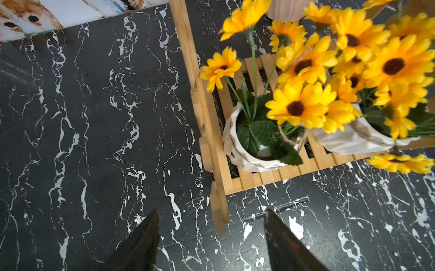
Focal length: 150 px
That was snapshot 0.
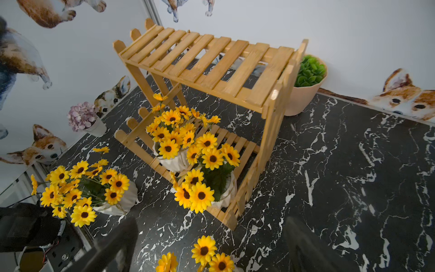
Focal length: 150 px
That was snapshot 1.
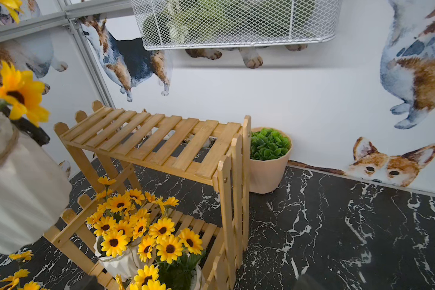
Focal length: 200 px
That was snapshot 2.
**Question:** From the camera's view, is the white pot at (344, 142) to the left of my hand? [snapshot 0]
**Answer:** nope

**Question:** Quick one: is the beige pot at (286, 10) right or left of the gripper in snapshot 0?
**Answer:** right

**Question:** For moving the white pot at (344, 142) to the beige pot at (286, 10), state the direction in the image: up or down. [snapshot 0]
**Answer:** up

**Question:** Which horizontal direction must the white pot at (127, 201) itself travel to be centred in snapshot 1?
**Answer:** right

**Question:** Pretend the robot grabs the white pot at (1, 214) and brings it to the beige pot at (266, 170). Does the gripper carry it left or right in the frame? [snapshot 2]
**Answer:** right

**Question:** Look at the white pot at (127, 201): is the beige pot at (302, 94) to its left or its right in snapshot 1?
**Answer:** right

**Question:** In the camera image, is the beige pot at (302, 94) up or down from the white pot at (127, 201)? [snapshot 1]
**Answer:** up

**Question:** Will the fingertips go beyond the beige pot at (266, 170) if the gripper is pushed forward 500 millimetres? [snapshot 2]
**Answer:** yep

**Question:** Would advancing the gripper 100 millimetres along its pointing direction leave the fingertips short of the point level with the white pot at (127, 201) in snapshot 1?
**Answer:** yep

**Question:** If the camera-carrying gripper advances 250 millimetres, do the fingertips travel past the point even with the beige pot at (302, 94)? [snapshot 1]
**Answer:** nope

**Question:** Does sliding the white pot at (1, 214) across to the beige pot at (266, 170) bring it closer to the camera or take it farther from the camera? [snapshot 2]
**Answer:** farther

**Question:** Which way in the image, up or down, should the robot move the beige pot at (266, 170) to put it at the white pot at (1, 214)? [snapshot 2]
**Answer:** down

